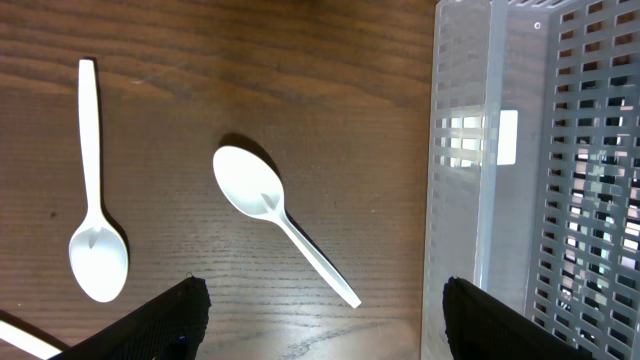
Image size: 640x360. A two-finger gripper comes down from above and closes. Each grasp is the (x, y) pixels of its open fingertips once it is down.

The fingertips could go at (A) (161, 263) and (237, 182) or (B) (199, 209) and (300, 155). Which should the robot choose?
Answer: B

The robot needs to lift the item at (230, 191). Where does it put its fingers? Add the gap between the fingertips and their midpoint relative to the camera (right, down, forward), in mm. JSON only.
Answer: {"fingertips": [[224, 213], [285, 161]], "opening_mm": 58, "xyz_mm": [-50, 5, 239]}

